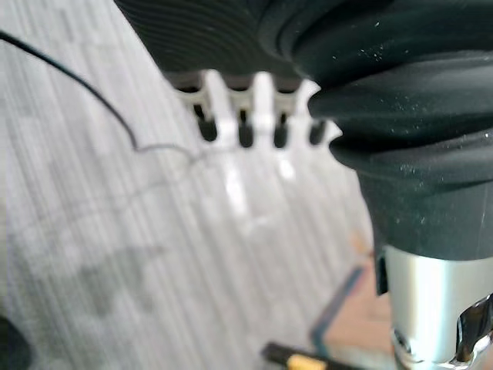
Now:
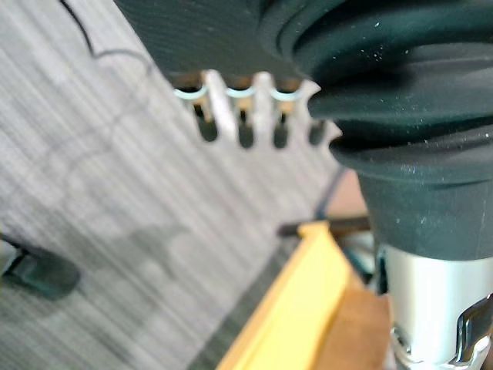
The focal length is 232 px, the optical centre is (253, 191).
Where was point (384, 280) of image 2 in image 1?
on the gripper
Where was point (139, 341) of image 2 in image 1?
out of view
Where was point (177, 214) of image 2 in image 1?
[161, 308]
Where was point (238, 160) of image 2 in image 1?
[242, 257]
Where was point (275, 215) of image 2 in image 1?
[266, 330]
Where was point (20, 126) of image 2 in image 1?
[46, 187]
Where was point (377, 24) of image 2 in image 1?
on the gripper
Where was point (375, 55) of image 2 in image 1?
on the gripper
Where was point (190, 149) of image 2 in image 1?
[198, 237]
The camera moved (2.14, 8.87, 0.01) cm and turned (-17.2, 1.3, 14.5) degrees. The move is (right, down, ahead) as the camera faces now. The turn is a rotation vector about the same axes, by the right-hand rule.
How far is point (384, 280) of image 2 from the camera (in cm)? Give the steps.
In image 1: it moves with the camera, so can't triangulate
Depth ≈ 6.9 cm
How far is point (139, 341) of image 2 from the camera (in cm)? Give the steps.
In image 1: out of view, so can't triangulate
Depth ≈ 50.7 cm
